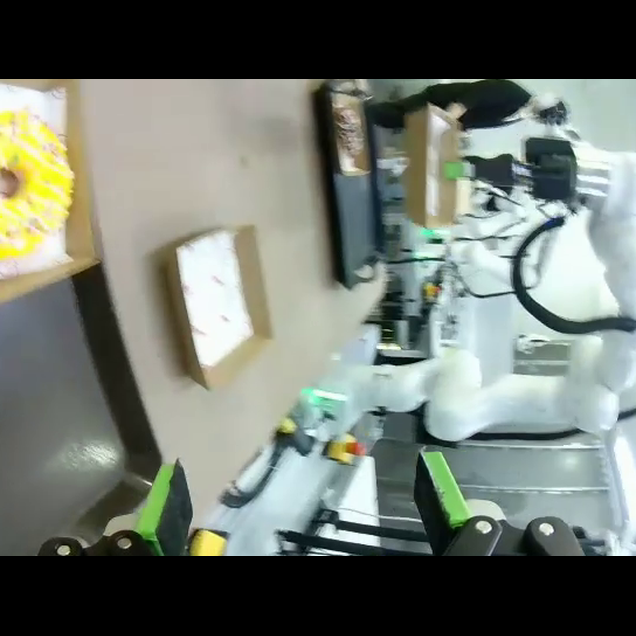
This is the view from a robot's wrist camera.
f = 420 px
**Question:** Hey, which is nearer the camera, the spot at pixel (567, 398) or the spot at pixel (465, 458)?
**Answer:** the spot at pixel (567, 398)

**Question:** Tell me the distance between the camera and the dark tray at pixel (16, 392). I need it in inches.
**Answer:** 9.1in

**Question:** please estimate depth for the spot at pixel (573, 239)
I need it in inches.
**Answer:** 149.7in

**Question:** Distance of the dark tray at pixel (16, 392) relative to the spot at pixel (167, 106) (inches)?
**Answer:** 11.6in

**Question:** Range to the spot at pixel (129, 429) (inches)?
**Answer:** 12.6in

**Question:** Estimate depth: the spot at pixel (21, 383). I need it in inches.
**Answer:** 9.3in

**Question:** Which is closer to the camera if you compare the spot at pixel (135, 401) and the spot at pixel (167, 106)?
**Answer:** the spot at pixel (135, 401)

